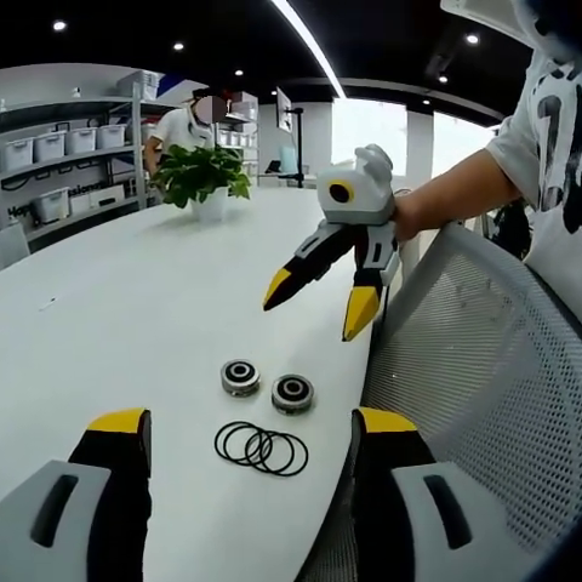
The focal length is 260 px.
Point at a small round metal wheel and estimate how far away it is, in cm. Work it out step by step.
Position in the image: (240, 376)
Opposite edges: (222, 377), (260, 377)
Size in the image = 260 - 222 = 38 px
Actual size ≈ 3.9 cm
Depth = focal length · actual size / size in the image = 260 · 3.9 / 38 = 26.7 cm
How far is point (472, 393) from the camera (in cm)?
14.3
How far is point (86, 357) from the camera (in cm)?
29.7
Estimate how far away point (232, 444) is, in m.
0.21
